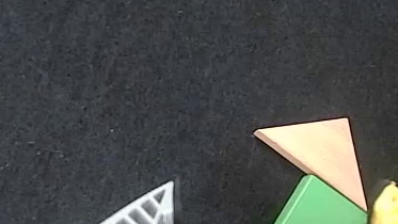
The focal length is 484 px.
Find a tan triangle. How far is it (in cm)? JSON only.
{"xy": [314, 152], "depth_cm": 17.8}
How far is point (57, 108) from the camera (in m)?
0.170
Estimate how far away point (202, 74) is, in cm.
17.9
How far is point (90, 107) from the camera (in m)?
0.171
